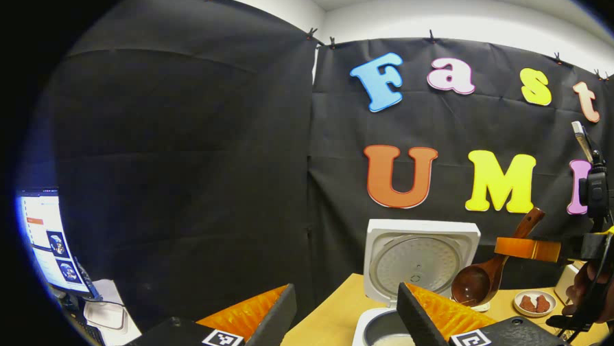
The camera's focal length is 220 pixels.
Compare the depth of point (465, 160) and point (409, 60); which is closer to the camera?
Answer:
point (465, 160)
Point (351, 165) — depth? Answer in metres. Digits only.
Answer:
0.949
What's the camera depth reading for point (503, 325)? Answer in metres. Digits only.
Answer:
0.041
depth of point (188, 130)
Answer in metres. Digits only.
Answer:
0.612
